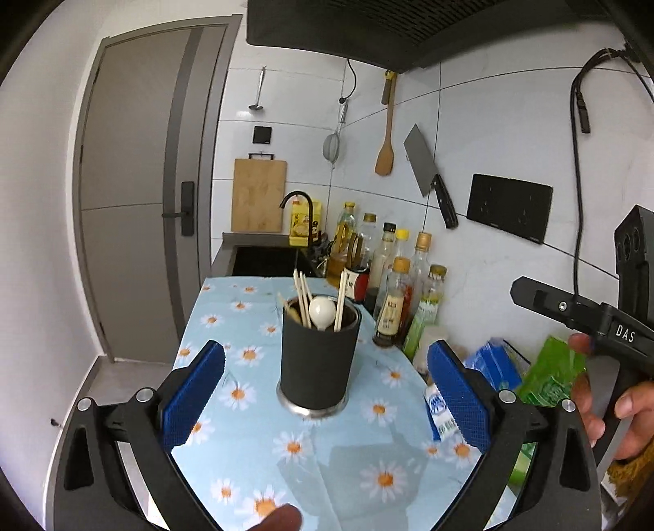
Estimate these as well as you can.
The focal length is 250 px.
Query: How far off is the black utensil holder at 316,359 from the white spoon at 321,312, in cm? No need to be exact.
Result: 8 centimeters.
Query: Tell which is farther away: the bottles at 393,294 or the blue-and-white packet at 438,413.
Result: The bottles.
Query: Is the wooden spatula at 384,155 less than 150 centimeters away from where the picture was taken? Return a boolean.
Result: True
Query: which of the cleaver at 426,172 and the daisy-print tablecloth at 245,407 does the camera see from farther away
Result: The cleaver.
